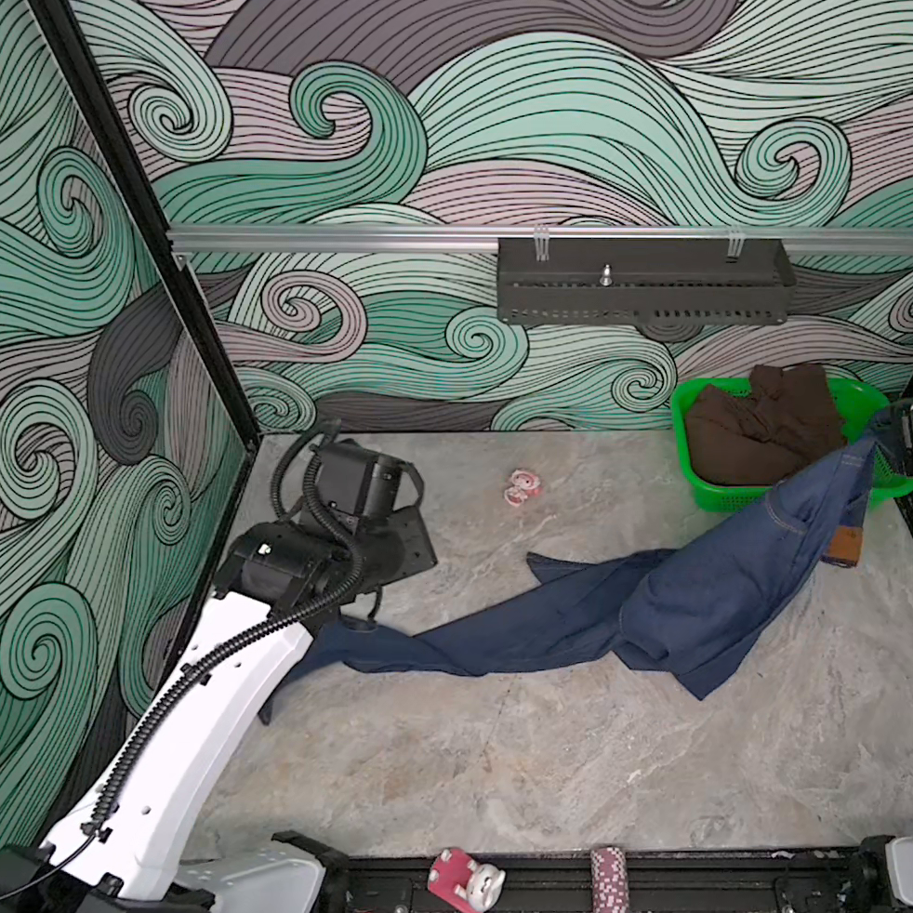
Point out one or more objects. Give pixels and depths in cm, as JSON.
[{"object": "brown folded trousers", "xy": [721, 416], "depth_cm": 115.9}, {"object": "black base rail", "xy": [793, 898], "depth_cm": 74.2}, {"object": "pink dotted cylinder block", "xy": [610, 878], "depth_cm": 74.3}, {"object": "pink white clip object", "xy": [473, 886], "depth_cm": 70.3}, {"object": "horizontal aluminium back rail", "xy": [774, 236], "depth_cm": 97.9}, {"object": "small pink white toy", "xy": [522, 483], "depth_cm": 113.3}]
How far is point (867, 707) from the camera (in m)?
0.916
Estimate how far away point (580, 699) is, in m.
0.921
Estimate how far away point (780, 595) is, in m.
0.784
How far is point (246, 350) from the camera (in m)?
1.174
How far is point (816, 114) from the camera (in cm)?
87.7
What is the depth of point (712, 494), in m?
1.052
